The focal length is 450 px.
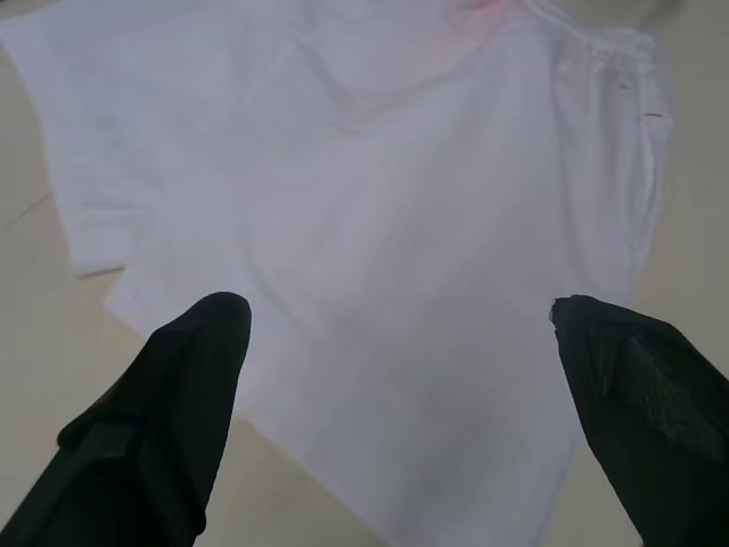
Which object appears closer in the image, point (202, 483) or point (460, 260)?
point (202, 483)

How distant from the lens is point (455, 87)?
0.265 metres

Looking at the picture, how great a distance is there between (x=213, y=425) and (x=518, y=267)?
17.6 cm

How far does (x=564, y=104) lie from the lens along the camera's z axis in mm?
258

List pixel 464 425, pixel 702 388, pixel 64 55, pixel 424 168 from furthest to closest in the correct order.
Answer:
1. pixel 64 55
2. pixel 424 168
3. pixel 464 425
4. pixel 702 388

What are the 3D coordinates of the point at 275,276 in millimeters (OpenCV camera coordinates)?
(-44, 0, 224)

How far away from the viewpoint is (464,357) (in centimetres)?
20.2

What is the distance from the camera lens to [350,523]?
0.176 metres

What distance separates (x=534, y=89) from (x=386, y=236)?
0.432 ft

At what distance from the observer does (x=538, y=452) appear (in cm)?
18.1

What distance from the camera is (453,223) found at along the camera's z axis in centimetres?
22.9

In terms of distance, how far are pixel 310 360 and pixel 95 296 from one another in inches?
4.90

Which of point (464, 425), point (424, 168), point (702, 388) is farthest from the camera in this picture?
point (424, 168)

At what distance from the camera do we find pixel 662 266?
0.217 meters

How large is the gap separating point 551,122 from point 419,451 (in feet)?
0.630

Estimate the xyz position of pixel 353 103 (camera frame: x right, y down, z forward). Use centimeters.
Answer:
(-0.6, -10.4, 27.0)

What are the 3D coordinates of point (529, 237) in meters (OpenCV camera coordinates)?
(0.083, -0.019, 0.224)

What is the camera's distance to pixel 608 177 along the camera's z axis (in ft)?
0.774

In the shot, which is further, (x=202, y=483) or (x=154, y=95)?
(x=154, y=95)

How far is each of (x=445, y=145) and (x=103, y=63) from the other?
0.880 ft

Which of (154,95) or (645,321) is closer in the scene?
(645,321)

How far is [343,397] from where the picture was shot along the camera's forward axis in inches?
7.81

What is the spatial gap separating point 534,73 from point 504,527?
0.245m
